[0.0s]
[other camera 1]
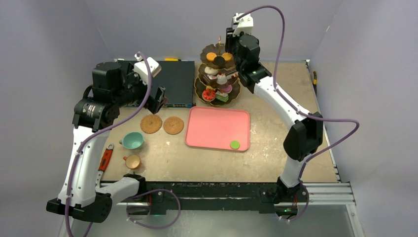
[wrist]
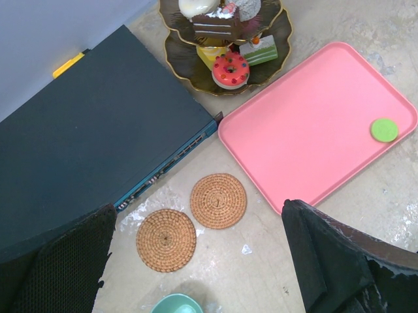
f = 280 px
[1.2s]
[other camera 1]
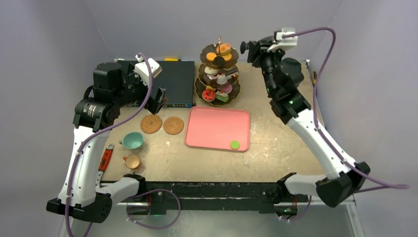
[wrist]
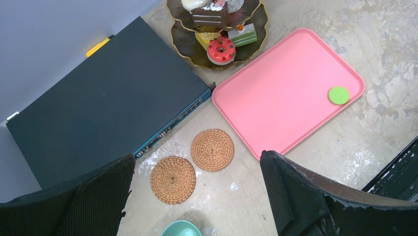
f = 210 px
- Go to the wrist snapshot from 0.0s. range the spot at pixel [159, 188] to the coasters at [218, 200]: 111 mm
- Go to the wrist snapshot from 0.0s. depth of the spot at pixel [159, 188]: 518 mm
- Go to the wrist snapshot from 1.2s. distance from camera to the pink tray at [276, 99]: 502 mm
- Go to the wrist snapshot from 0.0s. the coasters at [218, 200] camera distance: 493 mm
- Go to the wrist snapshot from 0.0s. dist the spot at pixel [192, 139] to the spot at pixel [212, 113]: 78 mm
